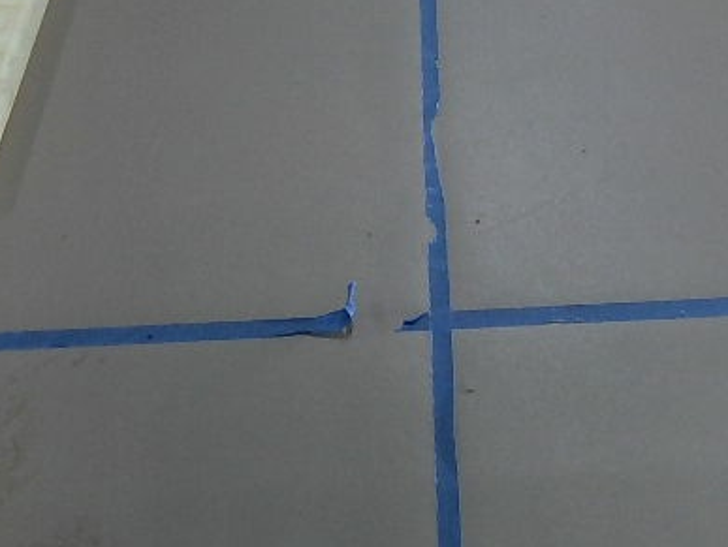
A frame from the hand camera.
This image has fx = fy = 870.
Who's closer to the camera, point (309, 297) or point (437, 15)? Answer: point (309, 297)
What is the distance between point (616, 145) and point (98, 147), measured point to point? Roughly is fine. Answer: 28 cm
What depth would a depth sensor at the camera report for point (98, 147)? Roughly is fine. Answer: 49 cm
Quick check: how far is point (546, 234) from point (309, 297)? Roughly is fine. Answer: 12 cm
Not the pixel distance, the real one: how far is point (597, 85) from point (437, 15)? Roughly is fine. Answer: 11 cm
